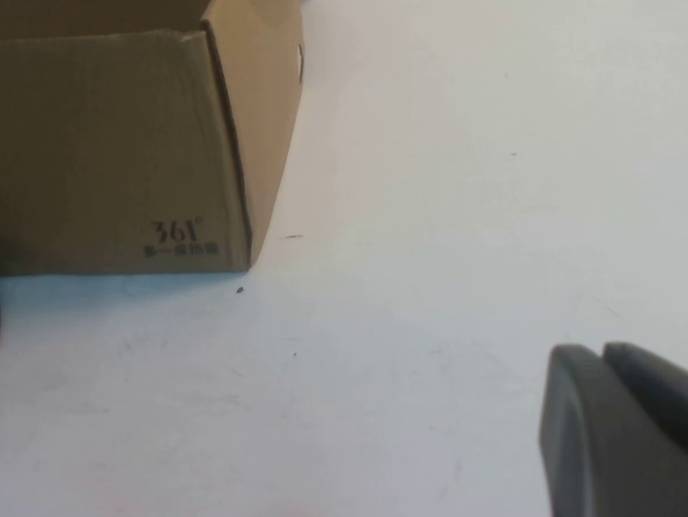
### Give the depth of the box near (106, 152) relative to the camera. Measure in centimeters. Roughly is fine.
Estimated at 30 centimeters.

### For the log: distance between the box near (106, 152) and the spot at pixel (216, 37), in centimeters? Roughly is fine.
They're about 8 centimeters apart.

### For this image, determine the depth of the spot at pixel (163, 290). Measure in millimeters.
350 millimeters or so.

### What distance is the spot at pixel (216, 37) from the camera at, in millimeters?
I'd say 263 millimeters.

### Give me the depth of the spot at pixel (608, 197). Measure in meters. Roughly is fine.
Maybe 0.37 meters.

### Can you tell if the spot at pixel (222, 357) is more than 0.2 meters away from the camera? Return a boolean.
True

